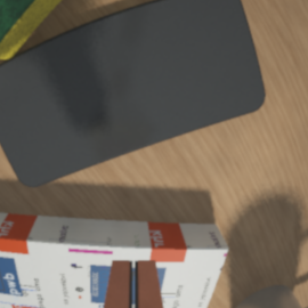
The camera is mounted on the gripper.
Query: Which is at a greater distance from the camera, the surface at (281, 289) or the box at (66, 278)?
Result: the surface at (281, 289)
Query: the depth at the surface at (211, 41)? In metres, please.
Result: 0.138 metres
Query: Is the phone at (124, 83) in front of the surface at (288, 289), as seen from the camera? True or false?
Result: true
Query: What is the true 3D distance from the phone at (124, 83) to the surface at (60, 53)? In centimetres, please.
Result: 3.6 centimetres
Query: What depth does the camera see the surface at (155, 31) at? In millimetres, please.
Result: 134 millimetres
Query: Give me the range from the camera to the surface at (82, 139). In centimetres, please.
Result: 14.8 centimetres
